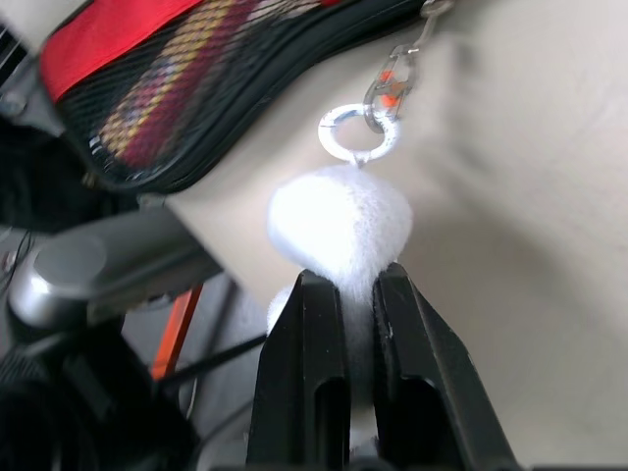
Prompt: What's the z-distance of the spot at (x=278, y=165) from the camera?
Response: 6.3 in

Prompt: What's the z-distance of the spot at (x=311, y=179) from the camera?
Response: 3.6 in

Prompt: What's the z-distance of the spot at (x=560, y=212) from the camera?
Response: 4.6 in

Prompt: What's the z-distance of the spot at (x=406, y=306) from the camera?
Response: 2.8 in

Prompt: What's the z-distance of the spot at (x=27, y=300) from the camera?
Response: 12.4 in

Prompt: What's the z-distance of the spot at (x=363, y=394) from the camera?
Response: 2.9 in

